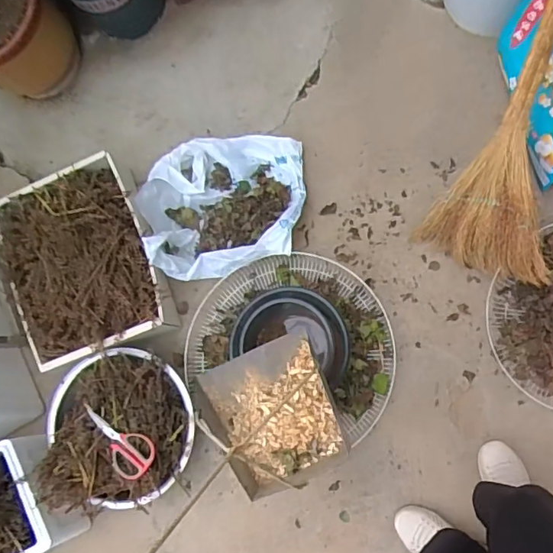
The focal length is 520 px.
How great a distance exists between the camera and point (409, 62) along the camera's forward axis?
4.234ft

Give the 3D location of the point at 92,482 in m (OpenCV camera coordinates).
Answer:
(-0.397, 0.452, 1.139)

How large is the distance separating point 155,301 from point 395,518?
2.350 feet

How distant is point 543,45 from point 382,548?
1.053 m

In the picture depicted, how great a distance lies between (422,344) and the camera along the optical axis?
1.123m

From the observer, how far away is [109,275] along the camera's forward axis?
47.84 inches

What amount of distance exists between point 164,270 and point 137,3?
2.200 feet

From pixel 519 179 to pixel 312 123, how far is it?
1.717ft

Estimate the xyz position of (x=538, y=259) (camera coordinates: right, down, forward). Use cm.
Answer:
(53.5, -3.6, 100.8)

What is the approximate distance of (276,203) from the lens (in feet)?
4.196

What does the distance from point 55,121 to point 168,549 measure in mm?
1124

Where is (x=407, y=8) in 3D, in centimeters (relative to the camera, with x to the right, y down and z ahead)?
(32.1, -63.6, 129.8)

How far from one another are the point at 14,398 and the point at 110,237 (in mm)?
457

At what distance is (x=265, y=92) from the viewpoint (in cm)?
134.2

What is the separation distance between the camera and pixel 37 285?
127.0 centimetres

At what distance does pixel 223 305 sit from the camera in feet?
4.096

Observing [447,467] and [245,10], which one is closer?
[447,467]

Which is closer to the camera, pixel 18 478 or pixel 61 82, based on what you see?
pixel 18 478

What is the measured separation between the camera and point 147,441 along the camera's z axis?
1.104m

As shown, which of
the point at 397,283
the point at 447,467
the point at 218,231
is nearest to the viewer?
the point at 447,467

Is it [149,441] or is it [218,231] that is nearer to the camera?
[149,441]

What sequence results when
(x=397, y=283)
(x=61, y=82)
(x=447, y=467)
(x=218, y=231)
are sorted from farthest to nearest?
1. (x=61, y=82)
2. (x=218, y=231)
3. (x=397, y=283)
4. (x=447, y=467)

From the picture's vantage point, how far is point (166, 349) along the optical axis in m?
1.239
